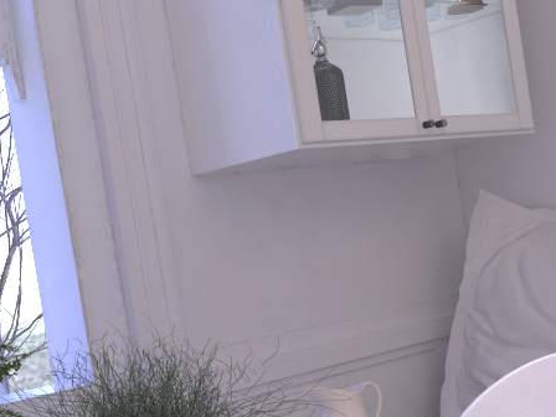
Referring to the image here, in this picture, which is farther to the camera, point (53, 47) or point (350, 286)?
point (350, 286)

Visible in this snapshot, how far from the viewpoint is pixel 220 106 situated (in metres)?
2.51

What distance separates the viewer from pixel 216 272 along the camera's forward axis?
262 centimetres

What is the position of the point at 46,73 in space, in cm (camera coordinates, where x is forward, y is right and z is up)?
(246, -50, 29)

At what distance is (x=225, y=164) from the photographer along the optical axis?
2.52 meters

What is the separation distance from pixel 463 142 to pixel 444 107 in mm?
212

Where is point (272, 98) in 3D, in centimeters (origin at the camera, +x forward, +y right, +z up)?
(237, -1, 23)

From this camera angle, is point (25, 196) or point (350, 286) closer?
point (25, 196)

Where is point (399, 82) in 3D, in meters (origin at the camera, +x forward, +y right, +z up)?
(2.53, 0.28, 0.29)

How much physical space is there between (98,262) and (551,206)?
1253 millimetres

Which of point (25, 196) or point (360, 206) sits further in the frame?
point (360, 206)

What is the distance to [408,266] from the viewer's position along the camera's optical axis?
120 inches

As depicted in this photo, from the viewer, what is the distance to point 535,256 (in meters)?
2.85

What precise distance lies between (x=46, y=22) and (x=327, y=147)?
26.3 inches

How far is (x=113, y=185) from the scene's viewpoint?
248 cm

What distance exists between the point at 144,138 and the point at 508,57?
3.13ft

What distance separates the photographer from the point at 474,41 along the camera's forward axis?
8.93 feet

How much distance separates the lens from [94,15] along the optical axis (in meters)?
2.51

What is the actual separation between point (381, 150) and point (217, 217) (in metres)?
0.43

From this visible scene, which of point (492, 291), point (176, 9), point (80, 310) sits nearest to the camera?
point (80, 310)

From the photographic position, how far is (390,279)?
2988 mm

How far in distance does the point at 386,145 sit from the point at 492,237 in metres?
0.55

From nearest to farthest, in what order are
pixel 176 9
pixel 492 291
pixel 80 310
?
pixel 80 310 < pixel 176 9 < pixel 492 291
